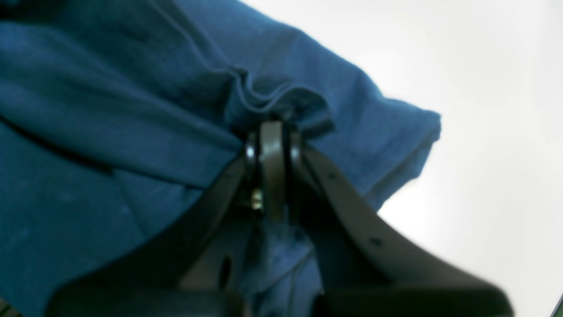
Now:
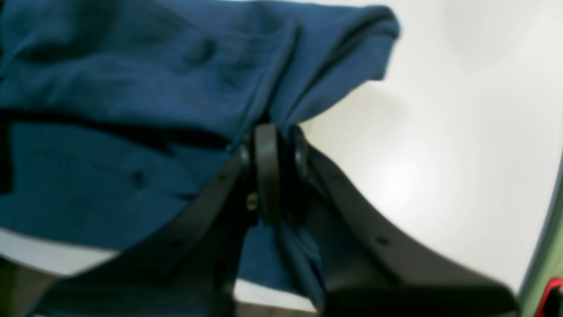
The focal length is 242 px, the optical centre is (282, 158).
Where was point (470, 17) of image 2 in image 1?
out of view
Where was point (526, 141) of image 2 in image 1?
out of view
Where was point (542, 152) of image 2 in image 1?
out of view
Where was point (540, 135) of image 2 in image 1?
out of view
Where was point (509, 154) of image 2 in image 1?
out of view
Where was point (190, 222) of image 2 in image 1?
on the gripper
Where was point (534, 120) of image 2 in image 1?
out of view
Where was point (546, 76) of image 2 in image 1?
out of view
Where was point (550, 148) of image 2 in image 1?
out of view
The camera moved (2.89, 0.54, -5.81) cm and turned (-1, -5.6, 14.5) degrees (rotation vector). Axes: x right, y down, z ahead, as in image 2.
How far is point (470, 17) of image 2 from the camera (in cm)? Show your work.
Same point in image 1: out of view, so can't triangulate
Depth ~ 17.1 cm
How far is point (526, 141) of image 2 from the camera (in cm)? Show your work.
Same point in image 1: out of view, so can't triangulate
Depth ~ 18.9 cm
